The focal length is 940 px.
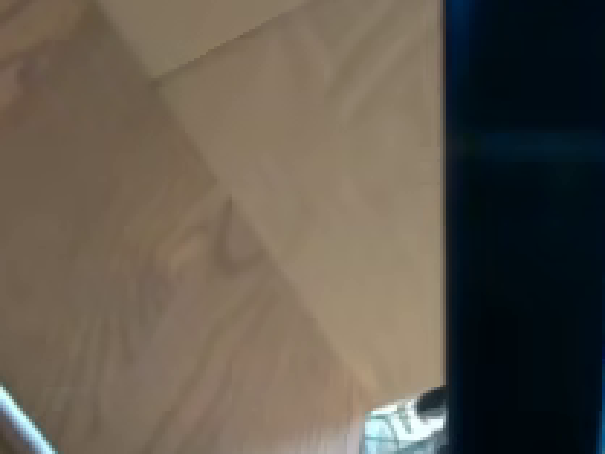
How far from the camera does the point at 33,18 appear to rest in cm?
78.6

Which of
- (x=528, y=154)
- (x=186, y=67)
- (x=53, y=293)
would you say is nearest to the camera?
(x=528, y=154)

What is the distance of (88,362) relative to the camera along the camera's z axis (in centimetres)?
65.2

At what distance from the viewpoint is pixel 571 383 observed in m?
0.055

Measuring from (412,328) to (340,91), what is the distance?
262mm

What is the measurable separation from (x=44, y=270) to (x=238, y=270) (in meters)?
0.260

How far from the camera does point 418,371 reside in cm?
100.0

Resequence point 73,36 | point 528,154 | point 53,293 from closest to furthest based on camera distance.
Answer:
point 528,154 < point 53,293 < point 73,36

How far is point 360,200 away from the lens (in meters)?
0.918

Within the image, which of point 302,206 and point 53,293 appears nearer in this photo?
point 53,293

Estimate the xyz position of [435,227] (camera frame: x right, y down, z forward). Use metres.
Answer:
(0.131, 0.000, 0.913)

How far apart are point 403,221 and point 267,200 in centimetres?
13.2

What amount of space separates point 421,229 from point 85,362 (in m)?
0.379

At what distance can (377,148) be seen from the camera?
0.888 metres

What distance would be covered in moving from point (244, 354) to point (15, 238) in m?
0.250

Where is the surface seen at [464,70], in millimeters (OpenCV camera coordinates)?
(9, -8, 50)

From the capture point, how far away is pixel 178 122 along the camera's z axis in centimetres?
92.2

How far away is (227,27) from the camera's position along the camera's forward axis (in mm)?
865

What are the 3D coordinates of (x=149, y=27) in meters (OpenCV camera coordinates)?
(-0.127, -0.173, 0.883)

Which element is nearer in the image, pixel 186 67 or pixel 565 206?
pixel 565 206

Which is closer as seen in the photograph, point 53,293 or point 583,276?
point 583,276

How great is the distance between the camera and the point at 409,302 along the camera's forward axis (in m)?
0.961

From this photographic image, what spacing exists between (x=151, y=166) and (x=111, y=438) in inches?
10.85
